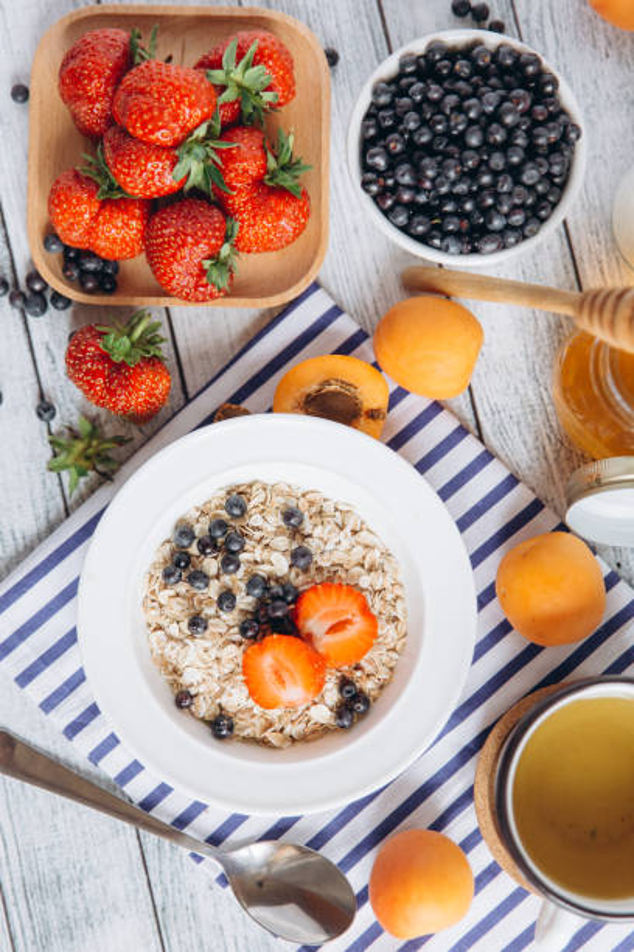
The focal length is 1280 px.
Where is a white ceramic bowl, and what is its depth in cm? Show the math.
Position in the image: (333, 750)
Edges: (221, 806), (336, 423)
Size in pixels = √((336 − 221)² + (806 − 423)²) = 400 px
True size ≈ 17.9 cm
Depth = focal length × true size ÷ size in pixels = 1280 × 17.9 ÷ 400 = 57.3 cm
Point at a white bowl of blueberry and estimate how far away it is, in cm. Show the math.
Position in the image: (466, 148)
Edges: (358, 98), (575, 195)
Size in pixels = √((575 − 358)² + (195 − 98)²) = 238 px
True size ≈ 11.1 cm
Depth = focal length × true size ÷ size in pixels = 1280 × 11.1 ÷ 238 = 59.7 cm
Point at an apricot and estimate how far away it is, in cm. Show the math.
Position in the image: (552, 588)
Edges: (524, 542), (580, 640)
Size in pixels = √((580 − 524)² + (640 − 542)²) = 113 px
True size ≈ 5.2 cm
Depth = focal length × true size ÷ size in pixels = 1280 × 5.2 ÷ 113 = 58.9 cm
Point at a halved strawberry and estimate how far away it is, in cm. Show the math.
Position in the image: (336, 623)
Edges: (308, 588), (364, 654)
Size in pixels = √((364 − 308)² + (654 − 588)²) = 87 px
True size ≈ 3.8 cm
Depth = focal length × true size ÷ size in pixels = 1280 × 3.8 ÷ 87 = 55.9 cm
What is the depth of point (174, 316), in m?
0.639
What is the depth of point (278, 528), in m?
0.595
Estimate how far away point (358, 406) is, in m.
0.608
